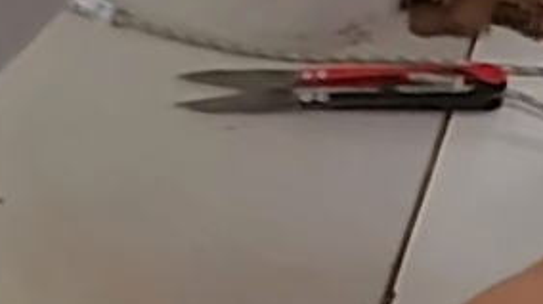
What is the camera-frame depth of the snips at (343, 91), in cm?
39.2
